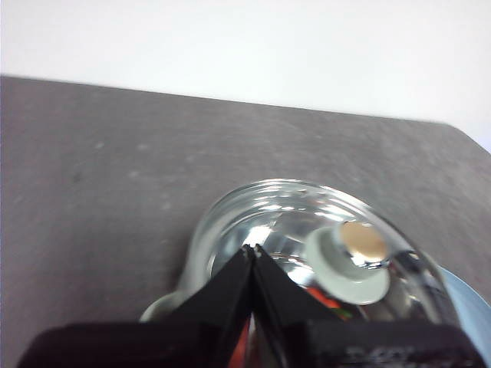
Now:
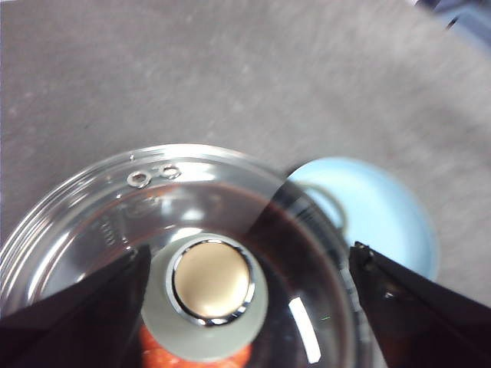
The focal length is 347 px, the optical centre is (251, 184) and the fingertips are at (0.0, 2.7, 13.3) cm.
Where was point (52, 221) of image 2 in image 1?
[238, 203]
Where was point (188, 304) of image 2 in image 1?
[349, 249]
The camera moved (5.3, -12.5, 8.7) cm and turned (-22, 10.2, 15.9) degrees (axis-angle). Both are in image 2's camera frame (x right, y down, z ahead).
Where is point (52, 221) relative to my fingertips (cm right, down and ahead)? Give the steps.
Same point in image 1: (238, 203)
Lens distortion: small
Without the rotation = (238, 203) rotated by (22, -10.2, -15.9) degrees = (159, 78)
Parallax in y = 78 − 221 = -143 px
Pixels from centre = 78 − 184 = -106 px
Depth = (focal length × move down − pixels from centre × move ahead) / parallax = (347 × (-12.5) − (-106) × 8.7) / (-143) = (-4337.5 − (-922.2)) / (-143) = -3415.3 / (-143) = 23.9 cm
Right of the camera = (x − centre x) × depth / focal length = (52 − 251) × 23.9 / 347 = -13.7 cm
Down from the camera = (y − centre y) × depth / focal length = (221 − 184) × 23.9 / 347 = 2.5 cm
From the fingertips = (right, down, depth) − fingertips = (-13.7, 2.5, 23.9) − (0.0, 2.7, 13.3) = (-13.7, -0.2, 10.6) cm
Between the fingers? no
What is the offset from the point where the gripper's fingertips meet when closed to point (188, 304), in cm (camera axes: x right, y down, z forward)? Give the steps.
Same point in image 1: (349, 249)
Lens distortion: small
Without the rotation = (349, 249) rotated by (22, -10.2, -15.9) degrees = (281, 95)
Parallax in y = 95 − 304 = -209 px
Pixels from centre = 95 − 184 = -89 px
Depth = (focal length × move down − pixels from centre × move ahead) / parallax = (347 × (-12.5) − (-89) × 8.7) / (-209) = (-4337.5 − (-774.3)) / (-209) = -3563.2 / (-209) = 17.0 cm
Right of the camera = (x − centre x) × depth / focal length = (188 − 251) × 17.0 / 347 = -3.1 cm
Down from the camera = (y − centre y) × depth / focal length = (304 − 184) × 17.0 / 347 = 5.9 cm
From the fingertips = (right, down, depth) − fingertips = (-3.1, 5.9, 17.0) − (0.0, 2.7, 13.3) = (-3.1, 3.2, 3.7) cm
Between the fingers? no
